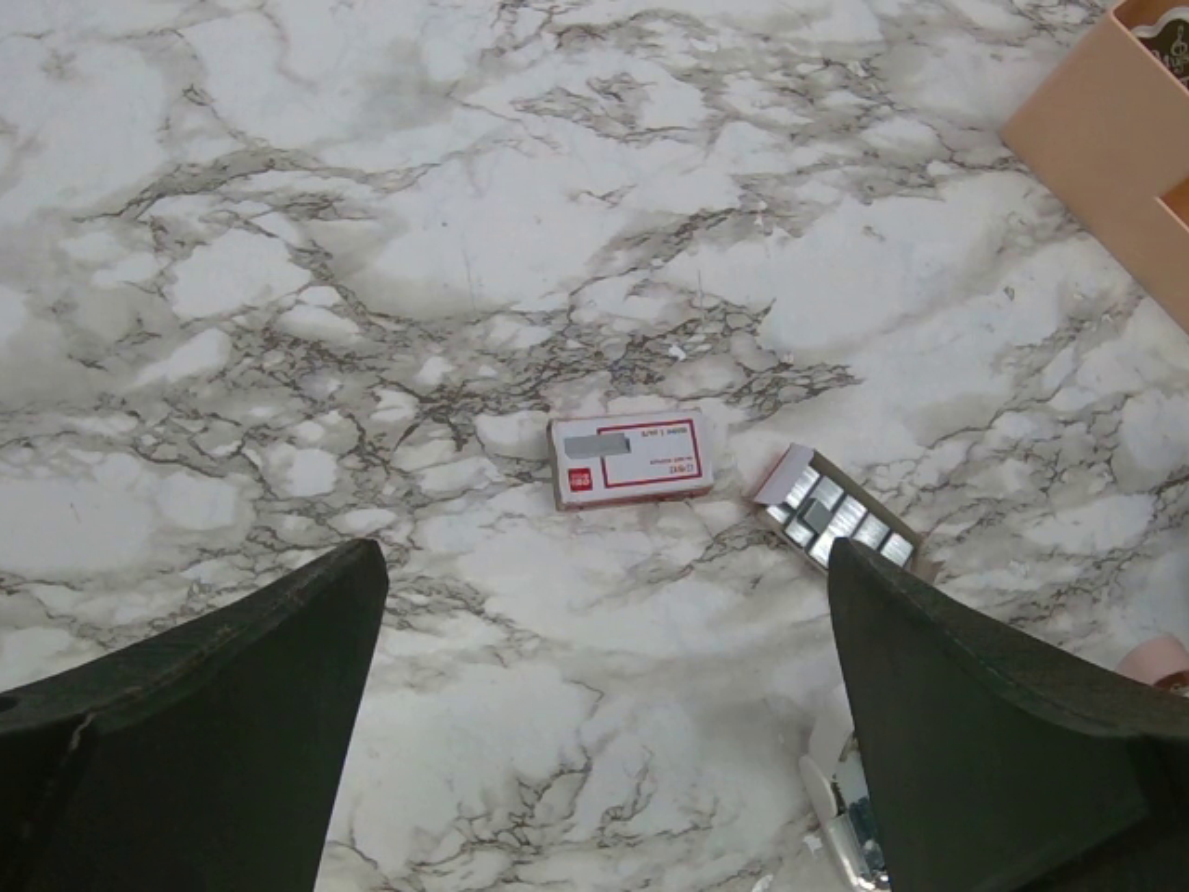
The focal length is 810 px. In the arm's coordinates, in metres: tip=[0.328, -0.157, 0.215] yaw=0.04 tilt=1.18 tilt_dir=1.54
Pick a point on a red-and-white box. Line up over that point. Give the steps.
Red-and-white box: at (627, 456)
Going straight down, the gripper lands at: (540, 643)
Offset right in the picture ≈ 0.033 m
Offset up in the picture ≈ 0.078 m
Picture right, in the arm's axes = (cos(yaw), sin(yaw)) = (cos(0.04), sin(0.04)) = (0.999, 0.040)
Picture up, in the arm's axes = (-sin(yaw), cos(yaw)) = (-0.040, 0.999)
Move = offset right × picture right + offset up × picture up = 0.033 × (0.999, 0.040) + 0.078 × (-0.040, 0.999) = (0.030, 0.079) m
Goal = tip + move = (0.328, -0.157) + (0.030, 0.079) = (0.358, -0.078) m
Distance to move = √(0.030² + 0.079²) = 0.085 m
Lined up already (within 0.02 m)? 0.085 ≥ 0.02, so no
